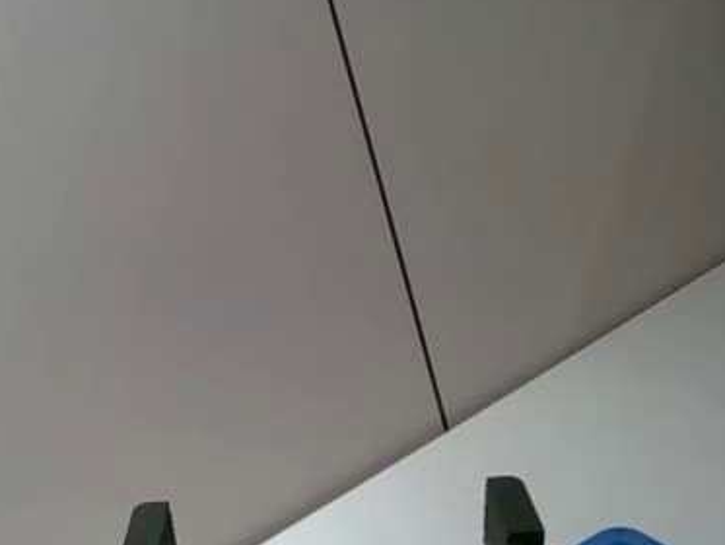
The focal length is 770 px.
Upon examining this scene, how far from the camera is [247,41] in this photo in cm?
48.4

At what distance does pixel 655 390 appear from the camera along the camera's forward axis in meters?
0.596

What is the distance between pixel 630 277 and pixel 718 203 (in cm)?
12.8

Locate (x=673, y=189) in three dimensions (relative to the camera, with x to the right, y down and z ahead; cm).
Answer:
(28.2, -7.6, 71.6)

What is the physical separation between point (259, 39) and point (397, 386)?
274 mm

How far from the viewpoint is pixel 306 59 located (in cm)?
50.7

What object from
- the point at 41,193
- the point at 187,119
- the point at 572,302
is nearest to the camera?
the point at 41,193

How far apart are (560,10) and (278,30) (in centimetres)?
24.6

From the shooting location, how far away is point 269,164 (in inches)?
19.90

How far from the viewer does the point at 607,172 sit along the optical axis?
0.669m

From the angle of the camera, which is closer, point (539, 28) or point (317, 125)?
point (317, 125)

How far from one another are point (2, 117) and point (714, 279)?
62.8cm

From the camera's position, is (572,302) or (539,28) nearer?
(539,28)

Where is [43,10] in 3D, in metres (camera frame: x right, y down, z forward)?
(-0.180, -0.148, 0.417)

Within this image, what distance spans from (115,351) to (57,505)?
102 millimetres

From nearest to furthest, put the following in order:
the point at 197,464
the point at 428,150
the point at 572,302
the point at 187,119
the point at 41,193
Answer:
the point at 41,193
the point at 187,119
the point at 197,464
the point at 428,150
the point at 572,302

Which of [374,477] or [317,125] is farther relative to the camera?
[374,477]

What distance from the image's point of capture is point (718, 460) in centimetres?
50.7

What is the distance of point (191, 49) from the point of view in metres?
0.465

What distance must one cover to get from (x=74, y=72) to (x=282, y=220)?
16.3 centimetres

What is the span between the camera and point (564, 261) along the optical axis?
2.172 feet

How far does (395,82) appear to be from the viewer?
54.6 centimetres

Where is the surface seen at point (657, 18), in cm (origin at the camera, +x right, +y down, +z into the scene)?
(25.1, -21.7, 66.6)
